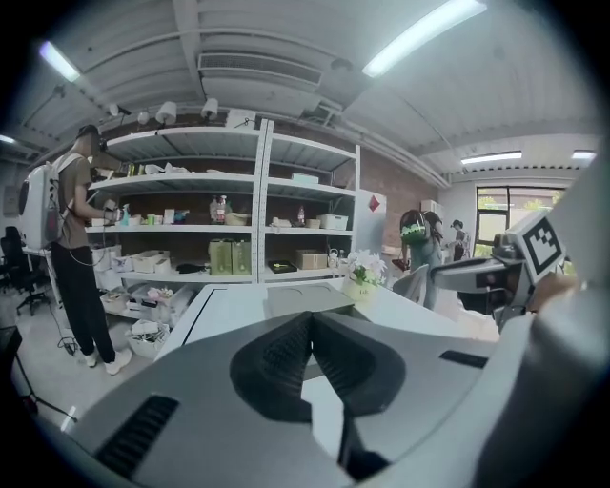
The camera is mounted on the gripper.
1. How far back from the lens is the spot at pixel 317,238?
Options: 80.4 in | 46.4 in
80.4 in
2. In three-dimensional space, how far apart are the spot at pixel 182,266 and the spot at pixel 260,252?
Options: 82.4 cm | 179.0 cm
82.4 cm
